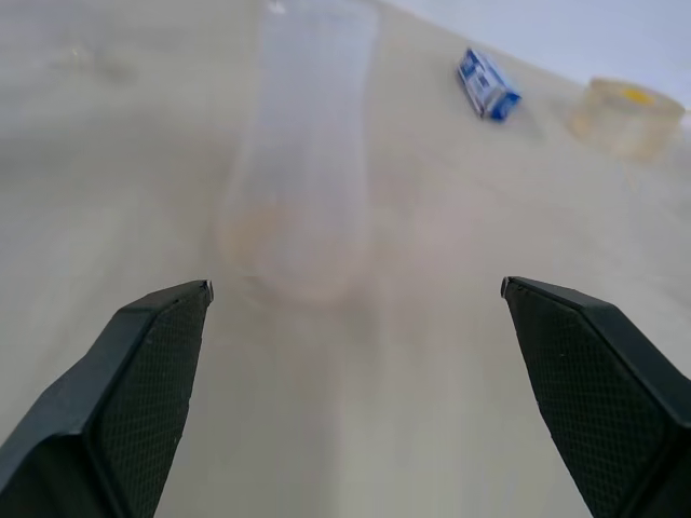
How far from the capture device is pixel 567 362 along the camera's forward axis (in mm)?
76

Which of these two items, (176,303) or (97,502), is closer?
(97,502)

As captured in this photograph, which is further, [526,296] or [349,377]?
[349,377]

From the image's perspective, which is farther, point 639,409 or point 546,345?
point 546,345

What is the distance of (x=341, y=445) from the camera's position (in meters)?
0.17

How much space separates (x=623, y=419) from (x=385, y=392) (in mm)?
140

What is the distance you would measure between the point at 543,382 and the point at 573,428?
0.038 ft

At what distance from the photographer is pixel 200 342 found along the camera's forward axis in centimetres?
9.6

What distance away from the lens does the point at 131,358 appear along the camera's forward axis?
0.209ft

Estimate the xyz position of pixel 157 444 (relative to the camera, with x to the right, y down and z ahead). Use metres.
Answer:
(-0.030, 0.031, 0.069)

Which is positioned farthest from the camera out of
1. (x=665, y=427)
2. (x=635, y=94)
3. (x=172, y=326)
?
(x=635, y=94)

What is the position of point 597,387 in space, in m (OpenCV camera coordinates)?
(0.041, 0.021, 0.067)

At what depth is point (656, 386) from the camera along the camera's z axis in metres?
0.06

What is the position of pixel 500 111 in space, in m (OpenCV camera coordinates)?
(0.177, -0.161, 0.466)

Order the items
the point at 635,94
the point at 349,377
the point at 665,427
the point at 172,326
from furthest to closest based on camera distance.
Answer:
the point at 635,94, the point at 349,377, the point at 172,326, the point at 665,427

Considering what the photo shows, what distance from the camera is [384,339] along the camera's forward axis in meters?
0.22

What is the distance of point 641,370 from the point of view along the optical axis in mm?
61

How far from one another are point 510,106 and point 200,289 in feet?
1.51

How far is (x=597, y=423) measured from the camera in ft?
0.22

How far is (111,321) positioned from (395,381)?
151mm

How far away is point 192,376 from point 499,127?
1.527ft

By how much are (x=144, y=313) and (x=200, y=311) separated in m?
0.02

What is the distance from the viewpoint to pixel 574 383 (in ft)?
0.24
